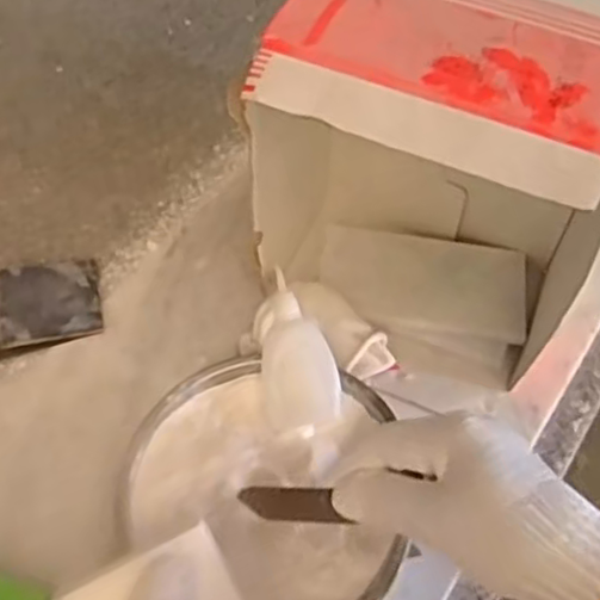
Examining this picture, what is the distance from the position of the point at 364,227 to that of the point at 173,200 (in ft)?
0.521

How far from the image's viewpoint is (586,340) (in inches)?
22.69

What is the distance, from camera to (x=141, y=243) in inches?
24.54

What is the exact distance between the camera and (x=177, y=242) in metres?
0.619

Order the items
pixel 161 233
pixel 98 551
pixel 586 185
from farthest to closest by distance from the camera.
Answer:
1. pixel 161 233
2. pixel 98 551
3. pixel 586 185

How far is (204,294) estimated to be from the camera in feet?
1.934

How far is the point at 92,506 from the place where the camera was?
0.505 metres

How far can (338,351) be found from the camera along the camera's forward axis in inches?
20.66

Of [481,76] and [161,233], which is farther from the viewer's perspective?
[161,233]

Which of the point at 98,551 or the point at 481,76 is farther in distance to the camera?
the point at 98,551

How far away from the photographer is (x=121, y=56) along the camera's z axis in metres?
0.741

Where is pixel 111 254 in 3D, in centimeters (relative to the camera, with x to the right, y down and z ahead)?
(-14.4, -3.7, 61.6)

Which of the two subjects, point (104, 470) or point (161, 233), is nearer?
point (104, 470)

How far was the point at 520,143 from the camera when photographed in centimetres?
34.3

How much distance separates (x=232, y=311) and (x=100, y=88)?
0.280 meters

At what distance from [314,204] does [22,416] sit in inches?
9.88

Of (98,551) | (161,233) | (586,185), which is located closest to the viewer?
(586,185)

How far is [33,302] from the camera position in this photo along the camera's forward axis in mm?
575

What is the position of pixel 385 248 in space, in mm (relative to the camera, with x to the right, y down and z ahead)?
(65, -39, 586)

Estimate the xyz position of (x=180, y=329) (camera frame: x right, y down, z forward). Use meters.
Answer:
(-0.084, 0.019, 0.572)

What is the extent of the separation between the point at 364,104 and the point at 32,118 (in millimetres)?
437

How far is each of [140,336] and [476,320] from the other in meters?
0.239

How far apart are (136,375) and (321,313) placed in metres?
0.132
